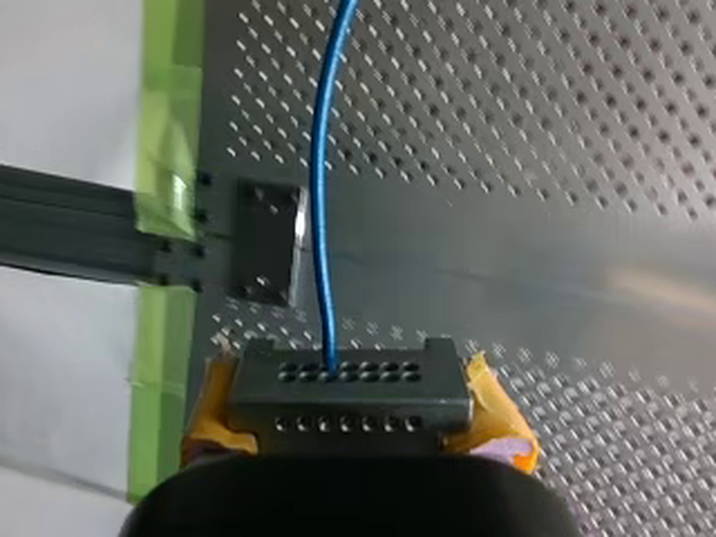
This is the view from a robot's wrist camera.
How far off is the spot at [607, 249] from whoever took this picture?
The spot at [607, 249] lies at roughly 49.4 centimetres from the camera.
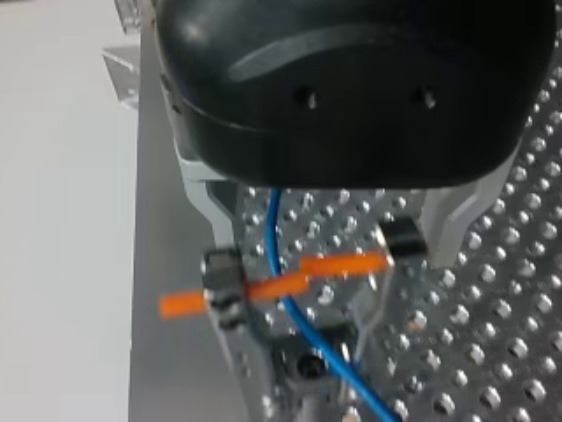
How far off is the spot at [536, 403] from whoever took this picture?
The spot at [536, 403] lies at roughly 22.1 centimetres from the camera.
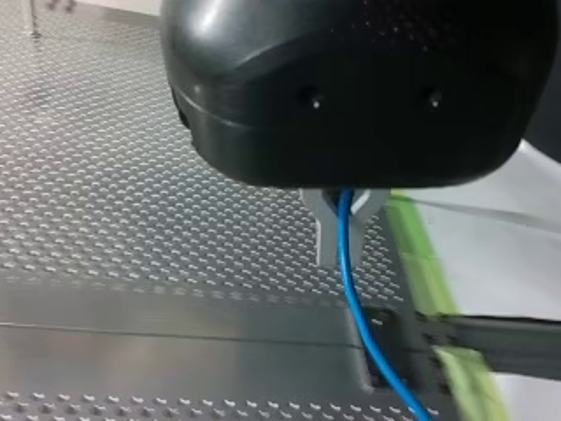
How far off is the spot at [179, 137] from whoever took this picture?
The spot at [179, 137] lies at roughly 76.5 centimetres from the camera.
